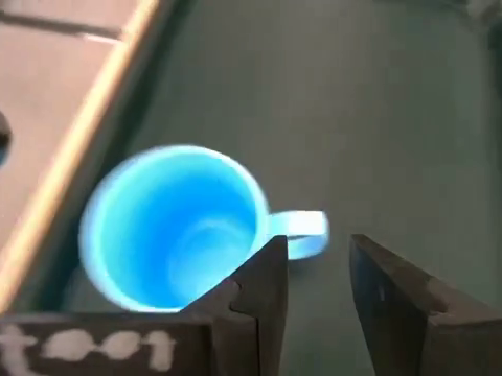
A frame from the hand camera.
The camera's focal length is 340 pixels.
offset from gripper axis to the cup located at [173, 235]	4 inches to the left, 2 inches down
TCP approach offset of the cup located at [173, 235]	5 inches
